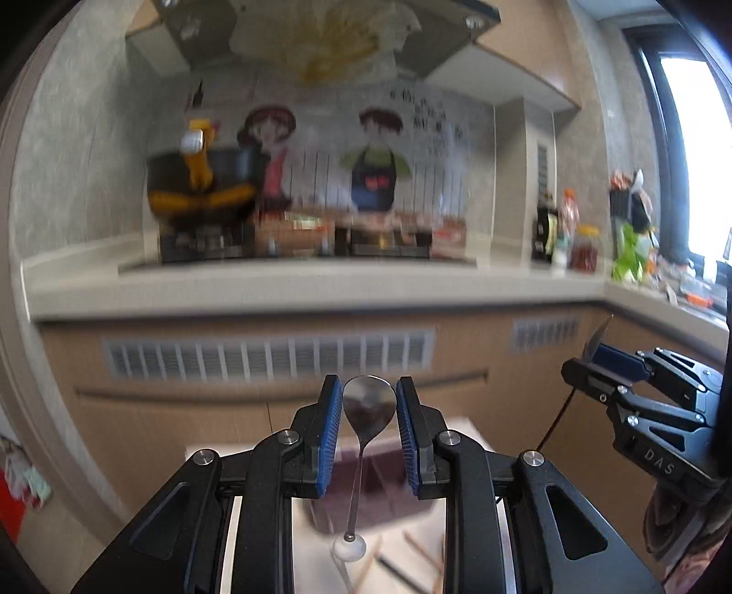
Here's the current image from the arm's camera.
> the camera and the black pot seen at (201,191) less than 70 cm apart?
Yes
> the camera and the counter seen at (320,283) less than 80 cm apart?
Yes
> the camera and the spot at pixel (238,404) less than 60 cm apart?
Yes
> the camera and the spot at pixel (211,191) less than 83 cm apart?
Yes
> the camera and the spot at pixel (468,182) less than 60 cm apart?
No
